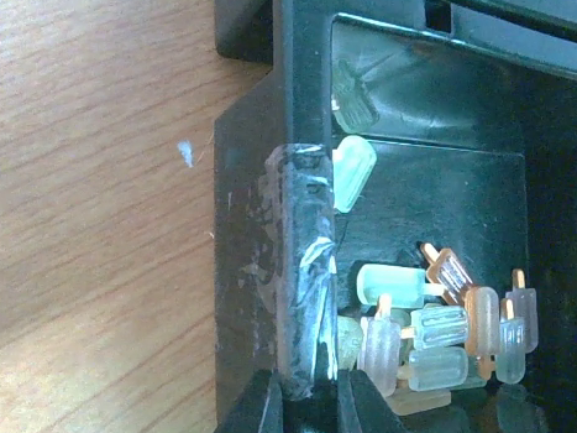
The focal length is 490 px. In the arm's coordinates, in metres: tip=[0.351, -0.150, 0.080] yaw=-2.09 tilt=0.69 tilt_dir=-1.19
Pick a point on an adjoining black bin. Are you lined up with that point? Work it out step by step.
Adjoining black bin: pixel (508, 128)
Going straight down, the gripper lands at: (311, 400)
Error right in the picture ≈ 0.099 m
Error up in the picture ≈ 0.076 m
Picture right, in the arm's axes = (cos(yaw), sin(yaw)) = (cos(-2.09), sin(-2.09)) = (-0.496, -0.868)
Picture up, in the arm's axes = (-sin(yaw), cos(yaw)) = (0.868, -0.496)
Move = error right · picture right + error up · picture up = 0.099 · (-0.496, -0.868) + 0.076 · (0.868, -0.496) = (0.017, -0.124) m
New position = tip + move = (0.351, -0.150) + (0.017, -0.124) = (0.368, -0.274) m
Distance to move = √(0.017² + (-0.124)²) = 0.125 m
Lined up (within 0.02 m)? 0.125 ≥ 0.02, so no
